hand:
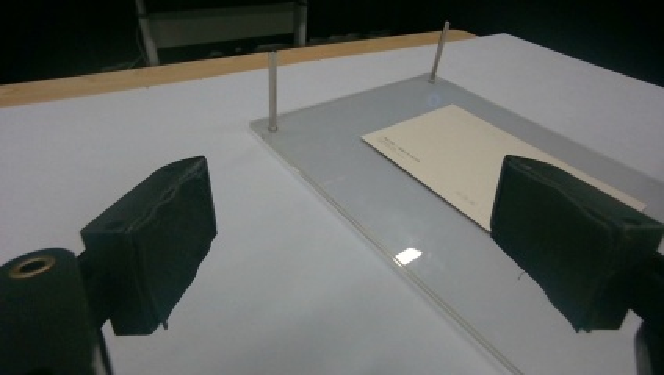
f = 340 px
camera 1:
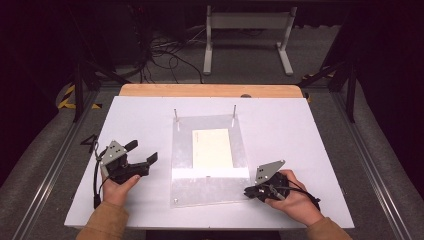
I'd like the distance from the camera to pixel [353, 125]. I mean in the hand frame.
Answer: 31.5 cm
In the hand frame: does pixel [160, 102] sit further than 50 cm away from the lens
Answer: no
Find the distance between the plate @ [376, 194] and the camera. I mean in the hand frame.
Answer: 24.4 cm
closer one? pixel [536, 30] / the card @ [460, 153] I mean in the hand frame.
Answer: the card @ [460, 153]
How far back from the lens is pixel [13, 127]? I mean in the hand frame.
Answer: 26.1 cm
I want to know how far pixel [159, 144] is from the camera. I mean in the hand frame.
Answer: 26.3 cm
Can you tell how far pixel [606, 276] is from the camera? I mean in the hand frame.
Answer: 6.6 cm
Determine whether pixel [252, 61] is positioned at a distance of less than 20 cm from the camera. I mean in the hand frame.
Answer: no
